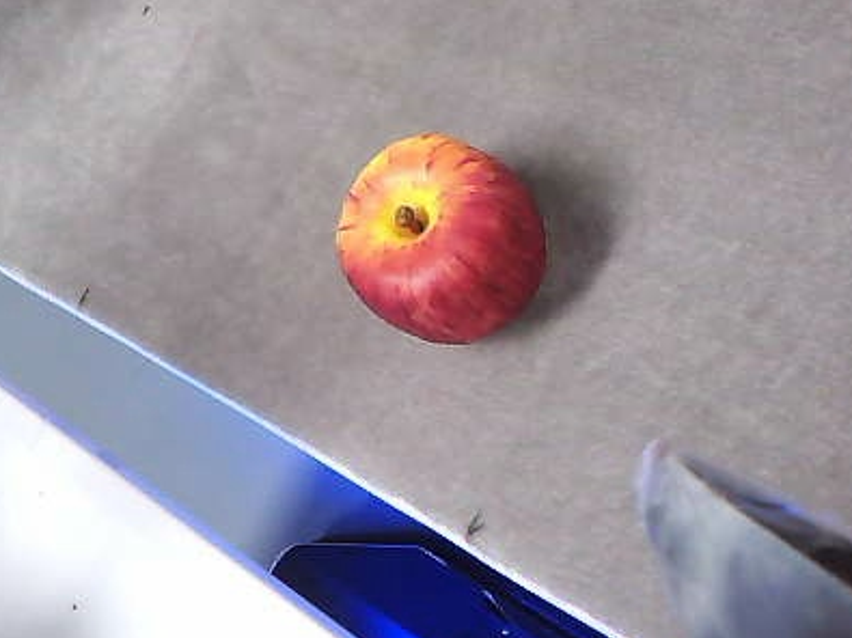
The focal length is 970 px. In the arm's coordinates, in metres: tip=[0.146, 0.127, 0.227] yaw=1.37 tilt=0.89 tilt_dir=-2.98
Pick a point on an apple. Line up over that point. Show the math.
Apple: at (441, 238)
Going straight down, the gripper lands at: (581, 628)
Gap right in the picture ≈ -0.023 m
Gap up in the picture ≈ 0.116 m
Picture right, in the arm's axes = (cos(yaw), sin(yaw)) = (cos(1.37), sin(1.37)) = (0.199, 0.980)
Picture up, in the arm's axes = (-sin(yaw), cos(yaw)) = (-0.980, 0.199)
Move = gap right * picture right + gap up * picture up = -0.023 * (0.199, 0.980) + 0.116 * (-0.980, 0.199) = (-0.118, 0.001) m
New position = tip + move = (0.146, 0.127) + (-0.118, 0.001) = (0.028, 0.128) m
Distance to move = sqrt((-0.118)^2 + 0.001^2) = 0.118 m
Lined up before the move (within 0.02 m)? 0.118 >= 0.02, so no
